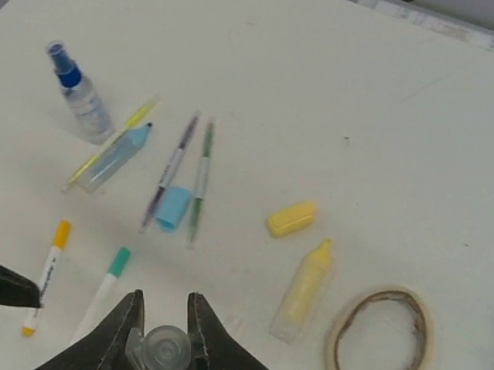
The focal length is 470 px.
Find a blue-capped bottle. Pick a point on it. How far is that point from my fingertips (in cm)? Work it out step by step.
Where the fingertips would meet: at (165, 305), depth ≈ 14.9 cm
Blue-capped bottle: at (82, 99), depth ≈ 46.6 cm
Ahead = object depth − fingertip depth = 46.6 − 14.9 = 31.7 cm
Right of the fingertips ≈ -9.6 cm
Down from the fingertips ≈ -17.0 cm
Total distance = √(ahead² + right² + down²) = √(31.7² + (-9.6)² + (-17.0)²) = 37.2 cm
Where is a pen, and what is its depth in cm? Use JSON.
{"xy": [170, 171], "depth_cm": 49.5}
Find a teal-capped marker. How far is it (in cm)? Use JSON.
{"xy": [121, 257], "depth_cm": 46.8}
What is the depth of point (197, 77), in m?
0.541
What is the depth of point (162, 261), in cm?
46.7
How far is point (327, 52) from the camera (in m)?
0.523
